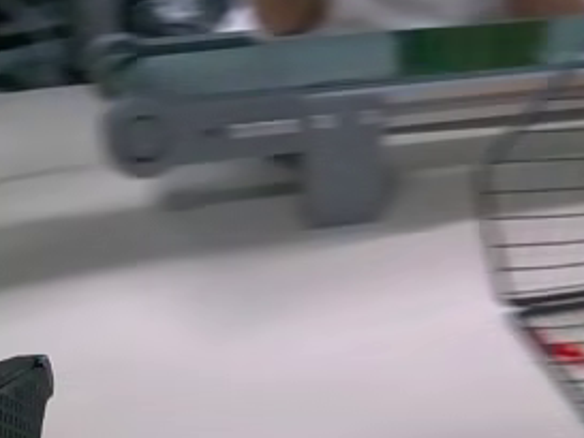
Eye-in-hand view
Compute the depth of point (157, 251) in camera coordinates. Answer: 43.6 cm
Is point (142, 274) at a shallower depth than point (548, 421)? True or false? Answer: False
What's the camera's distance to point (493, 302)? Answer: 38.2 cm
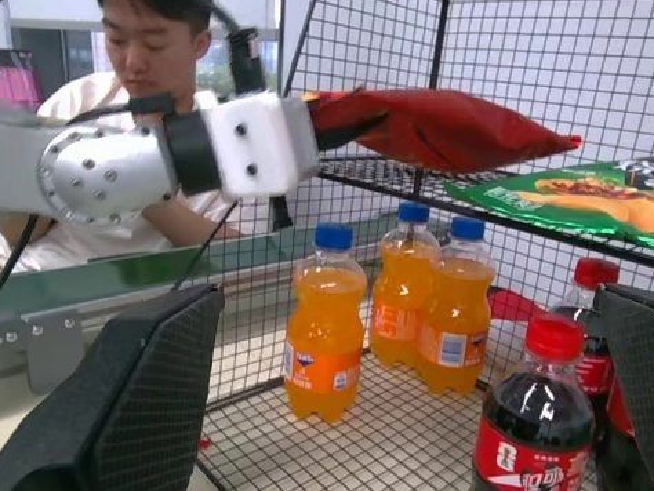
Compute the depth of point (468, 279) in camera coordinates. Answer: 46.3 cm
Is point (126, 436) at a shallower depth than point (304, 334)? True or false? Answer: True
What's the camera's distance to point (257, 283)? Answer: 58.9 cm
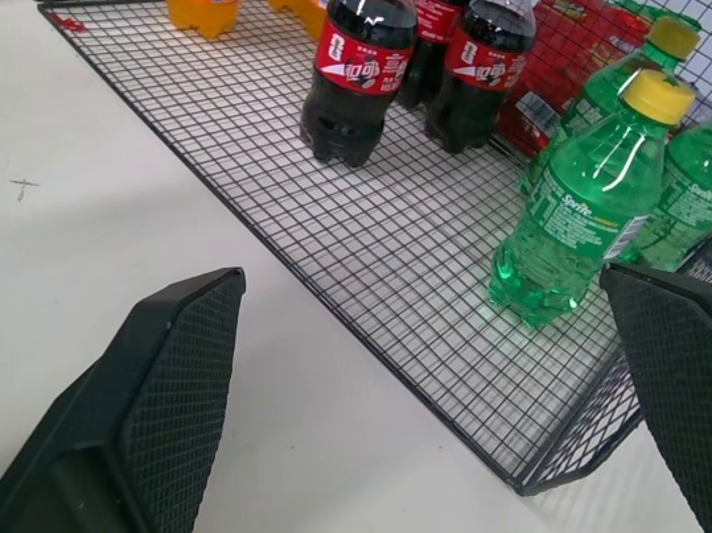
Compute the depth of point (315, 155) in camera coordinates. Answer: 37.6 cm
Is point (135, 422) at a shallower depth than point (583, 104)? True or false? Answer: True
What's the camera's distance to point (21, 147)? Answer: 31.4 cm
